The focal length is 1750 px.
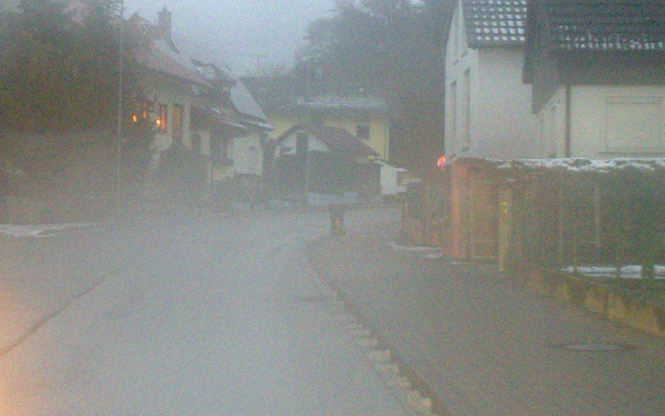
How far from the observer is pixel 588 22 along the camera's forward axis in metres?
38.5

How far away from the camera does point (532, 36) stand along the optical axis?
158 feet

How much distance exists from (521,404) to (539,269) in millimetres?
10754

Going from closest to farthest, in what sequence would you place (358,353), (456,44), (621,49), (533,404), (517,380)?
(533,404) → (517,380) → (358,353) → (621,49) → (456,44)

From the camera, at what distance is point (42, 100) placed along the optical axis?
169 feet

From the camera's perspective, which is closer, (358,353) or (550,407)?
(550,407)

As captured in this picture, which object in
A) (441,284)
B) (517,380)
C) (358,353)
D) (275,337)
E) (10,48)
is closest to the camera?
(517,380)

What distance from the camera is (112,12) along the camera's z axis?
65916 millimetres

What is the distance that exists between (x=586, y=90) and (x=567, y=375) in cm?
2705

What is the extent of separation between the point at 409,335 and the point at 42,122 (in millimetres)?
38143

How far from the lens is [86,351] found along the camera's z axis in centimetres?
1407

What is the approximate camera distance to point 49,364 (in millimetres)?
13212

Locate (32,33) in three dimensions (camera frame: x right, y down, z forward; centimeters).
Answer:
(-920, -532, 5365)

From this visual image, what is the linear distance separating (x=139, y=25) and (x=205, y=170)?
38.1 feet

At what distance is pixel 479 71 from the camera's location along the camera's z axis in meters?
52.0

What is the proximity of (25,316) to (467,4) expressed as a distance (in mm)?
38900

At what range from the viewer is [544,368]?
12.4 metres

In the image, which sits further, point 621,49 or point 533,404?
point 621,49

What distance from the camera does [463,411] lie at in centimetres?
1047

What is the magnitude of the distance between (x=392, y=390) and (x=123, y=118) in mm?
53505

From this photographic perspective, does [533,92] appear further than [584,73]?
Yes

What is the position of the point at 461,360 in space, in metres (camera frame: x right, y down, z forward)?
(0.94, 1.11, 12.87)

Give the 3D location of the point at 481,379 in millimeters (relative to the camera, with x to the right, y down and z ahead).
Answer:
(996, 1137, 11765)
